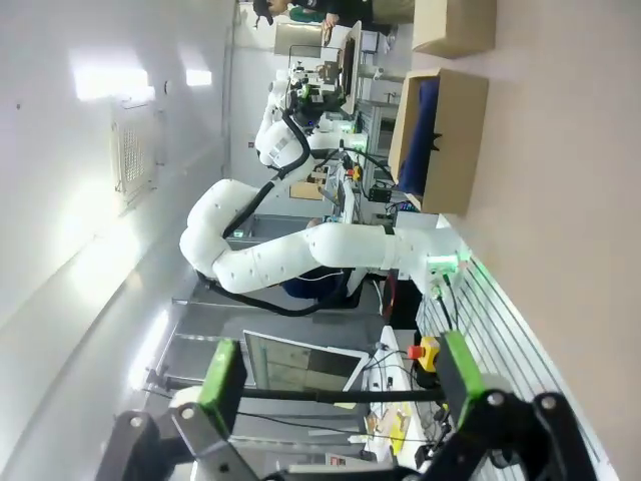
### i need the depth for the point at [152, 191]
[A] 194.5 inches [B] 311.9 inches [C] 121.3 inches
C

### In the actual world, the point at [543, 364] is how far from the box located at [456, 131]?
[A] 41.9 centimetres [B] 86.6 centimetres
A

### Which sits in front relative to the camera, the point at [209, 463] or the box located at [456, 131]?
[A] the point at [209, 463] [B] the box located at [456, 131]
A

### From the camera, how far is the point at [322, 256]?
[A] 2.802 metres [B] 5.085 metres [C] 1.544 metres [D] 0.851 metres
D

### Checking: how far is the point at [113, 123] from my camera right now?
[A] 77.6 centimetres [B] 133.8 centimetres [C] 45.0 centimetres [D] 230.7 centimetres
D

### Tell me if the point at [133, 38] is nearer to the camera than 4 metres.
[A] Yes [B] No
A

